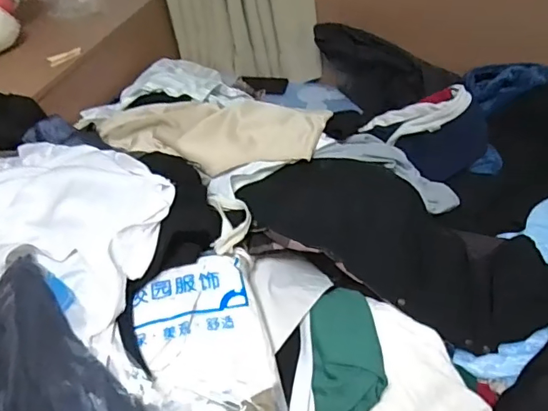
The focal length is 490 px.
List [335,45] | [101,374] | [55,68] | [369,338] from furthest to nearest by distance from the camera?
1. [335,45]
2. [55,68]
3. [369,338]
4. [101,374]

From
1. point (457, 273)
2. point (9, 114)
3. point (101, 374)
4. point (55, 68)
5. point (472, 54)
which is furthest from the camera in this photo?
point (472, 54)

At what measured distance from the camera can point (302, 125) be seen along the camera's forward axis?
3.047ft

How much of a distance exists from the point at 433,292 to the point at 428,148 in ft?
1.276

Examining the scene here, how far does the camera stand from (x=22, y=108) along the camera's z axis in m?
1.082

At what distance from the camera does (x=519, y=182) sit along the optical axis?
1062 mm

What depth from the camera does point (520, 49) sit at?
6.326 feet

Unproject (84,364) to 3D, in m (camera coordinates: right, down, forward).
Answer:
(-0.243, 0.204, 0.633)

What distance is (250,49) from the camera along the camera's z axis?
1434 millimetres

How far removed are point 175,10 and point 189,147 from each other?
0.687 m

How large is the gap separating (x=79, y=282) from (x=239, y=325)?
0.804 ft

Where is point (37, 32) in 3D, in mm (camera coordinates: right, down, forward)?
(-629, -461, 1327)

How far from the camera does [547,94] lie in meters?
1.120

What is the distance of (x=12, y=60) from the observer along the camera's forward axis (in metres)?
1.251

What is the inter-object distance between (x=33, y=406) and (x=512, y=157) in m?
1.048

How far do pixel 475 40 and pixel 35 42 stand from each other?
1.674 m

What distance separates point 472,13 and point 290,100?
1.113m

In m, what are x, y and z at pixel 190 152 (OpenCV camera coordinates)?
(-0.157, -0.100, 0.931)

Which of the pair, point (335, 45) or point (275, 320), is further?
point (335, 45)

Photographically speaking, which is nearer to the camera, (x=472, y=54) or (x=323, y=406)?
(x=323, y=406)

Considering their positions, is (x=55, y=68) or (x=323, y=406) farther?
(x=55, y=68)

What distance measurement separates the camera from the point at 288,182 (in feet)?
2.849

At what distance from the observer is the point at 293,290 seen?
788 mm
